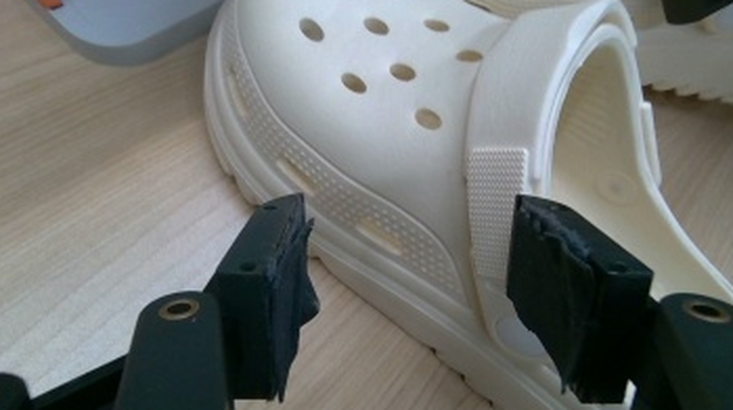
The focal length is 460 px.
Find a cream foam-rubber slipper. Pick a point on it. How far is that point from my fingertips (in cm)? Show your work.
Where the fingertips would meet: pixel (405, 232), depth ≈ 11.2 cm
Cream foam-rubber slipper: pixel (403, 105), depth ≈ 14.2 cm
Forward = object depth - fingertip depth = 14.2 - 11.2 = 3.0 cm
Right of the fingertips ≈ 0.2 cm
Down from the fingertips ≈ -3.9 cm
Distance = √(forward² + right² + down²) = √(3.0² + 0.2² + (-3.9)²) = 4.9 cm
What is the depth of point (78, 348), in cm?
15.2
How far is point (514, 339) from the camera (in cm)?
13.7
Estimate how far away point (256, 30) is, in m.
0.154
